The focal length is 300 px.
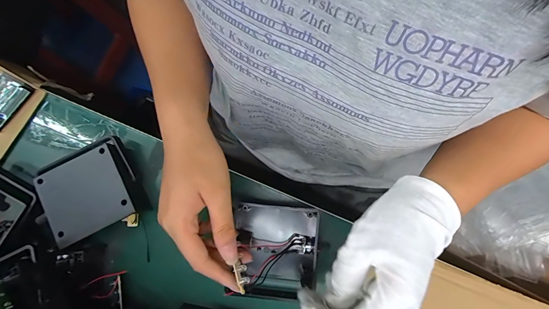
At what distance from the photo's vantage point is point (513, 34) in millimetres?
161

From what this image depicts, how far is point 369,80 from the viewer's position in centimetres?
20.4

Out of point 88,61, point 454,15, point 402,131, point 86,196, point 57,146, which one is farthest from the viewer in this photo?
point 88,61

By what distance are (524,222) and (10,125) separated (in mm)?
798

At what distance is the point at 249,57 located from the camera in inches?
9.17

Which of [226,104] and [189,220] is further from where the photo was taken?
[226,104]

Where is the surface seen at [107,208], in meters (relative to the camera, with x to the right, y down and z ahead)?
(-0.170, 0.055, 0.301)

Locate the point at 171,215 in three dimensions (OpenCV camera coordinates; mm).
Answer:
(-80, 47, 229)

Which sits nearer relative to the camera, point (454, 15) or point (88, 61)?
point (454, 15)

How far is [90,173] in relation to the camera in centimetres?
30.7

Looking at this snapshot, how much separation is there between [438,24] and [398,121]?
0.230 feet

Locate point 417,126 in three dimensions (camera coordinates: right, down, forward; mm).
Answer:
(107, -21, 221)

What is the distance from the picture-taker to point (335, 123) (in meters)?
0.248

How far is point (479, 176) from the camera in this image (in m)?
0.248

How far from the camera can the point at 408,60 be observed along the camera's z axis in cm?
18.8

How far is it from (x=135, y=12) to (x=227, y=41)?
152 mm

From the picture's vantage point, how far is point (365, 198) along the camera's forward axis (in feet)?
1.546

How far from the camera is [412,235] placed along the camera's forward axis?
0.676ft

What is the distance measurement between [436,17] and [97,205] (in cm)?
33.3

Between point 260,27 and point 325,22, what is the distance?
0.048 metres

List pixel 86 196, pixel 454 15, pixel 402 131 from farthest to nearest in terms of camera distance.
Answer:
1. pixel 86 196
2. pixel 402 131
3. pixel 454 15

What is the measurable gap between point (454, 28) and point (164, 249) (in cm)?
32.7

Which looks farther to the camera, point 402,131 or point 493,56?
point 402,131
